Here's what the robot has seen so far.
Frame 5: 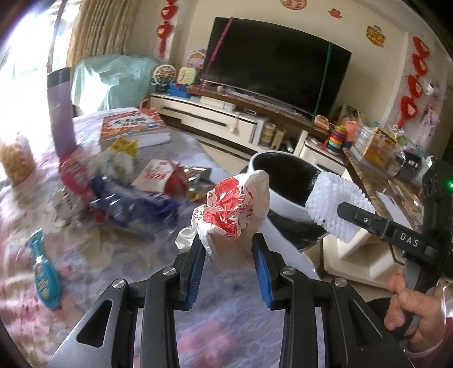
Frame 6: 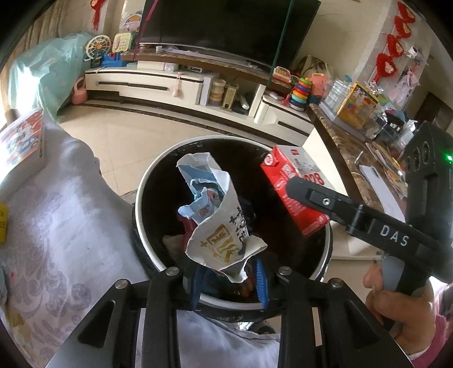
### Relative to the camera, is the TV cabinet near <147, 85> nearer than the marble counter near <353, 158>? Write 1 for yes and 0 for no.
0

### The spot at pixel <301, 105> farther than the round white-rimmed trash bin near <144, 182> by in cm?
80.4 cm

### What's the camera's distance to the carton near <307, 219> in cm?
13.5 cm

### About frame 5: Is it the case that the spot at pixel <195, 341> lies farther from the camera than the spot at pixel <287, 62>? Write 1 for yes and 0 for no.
0

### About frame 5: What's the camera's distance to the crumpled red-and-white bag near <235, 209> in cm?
10.3 cm

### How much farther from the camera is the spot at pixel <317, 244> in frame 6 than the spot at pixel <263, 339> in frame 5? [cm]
4.0 cm

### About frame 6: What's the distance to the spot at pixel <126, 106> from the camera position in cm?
104.0 cm

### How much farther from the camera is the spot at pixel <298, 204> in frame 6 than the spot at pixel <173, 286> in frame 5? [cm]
7.1 cm

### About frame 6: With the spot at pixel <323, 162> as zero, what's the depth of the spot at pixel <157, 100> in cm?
34.6 cm

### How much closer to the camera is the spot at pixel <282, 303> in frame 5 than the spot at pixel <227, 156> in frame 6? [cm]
16.3 cm

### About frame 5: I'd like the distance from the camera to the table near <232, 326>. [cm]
13.5 cm

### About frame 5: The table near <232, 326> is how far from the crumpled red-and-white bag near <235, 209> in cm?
12.2 cm

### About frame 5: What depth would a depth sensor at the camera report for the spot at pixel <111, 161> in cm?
18.9 cm

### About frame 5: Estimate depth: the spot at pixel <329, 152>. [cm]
114.0 cm

